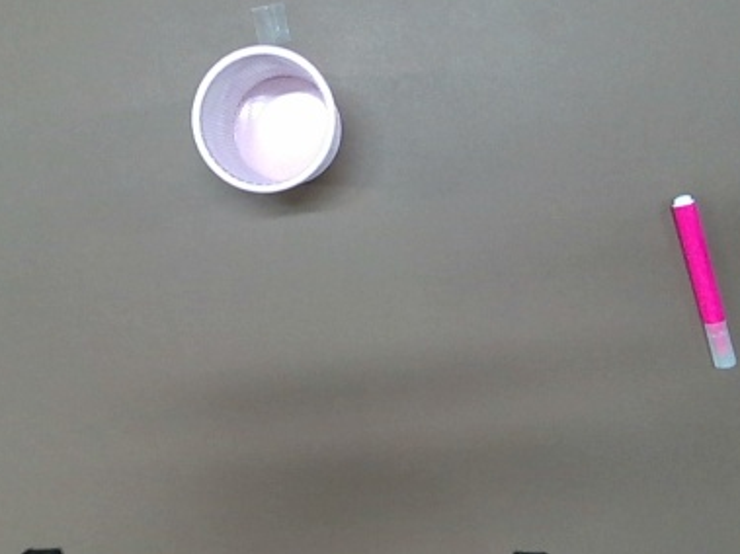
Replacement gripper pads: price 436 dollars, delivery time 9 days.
How far into the scene is the spot at pixel (x=223, y=270), counting from the camera?
=> roughly 57.5 cm
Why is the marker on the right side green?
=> The marker on the right isn't green; its body is bright pink.
The spot at (x=268, y=121) from the pink marker at (x=701, y=281), distance?
=> roughly 33.8 cm
distance camera the pink marker at (x=701, y=281)
=> roughly 56.2 cm
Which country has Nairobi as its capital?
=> Kenya
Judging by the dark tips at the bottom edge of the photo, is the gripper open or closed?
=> Open, with tips apart
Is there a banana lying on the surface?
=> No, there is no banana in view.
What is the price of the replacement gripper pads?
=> The replacement gripper pads cost 436 dollars.
